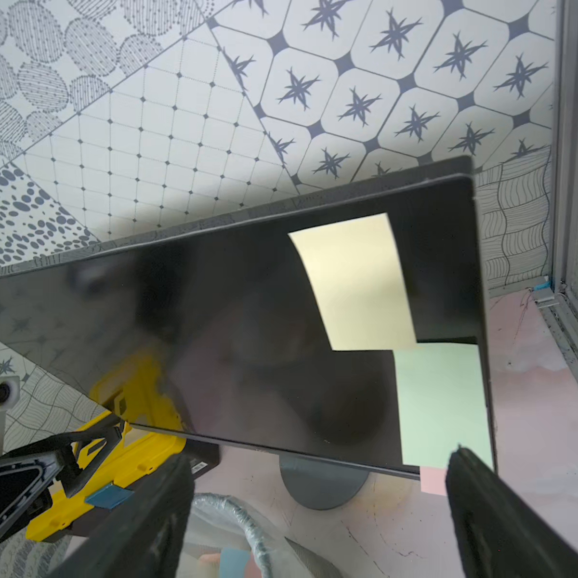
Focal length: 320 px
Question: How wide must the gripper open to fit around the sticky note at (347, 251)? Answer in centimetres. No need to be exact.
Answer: ~5 cm

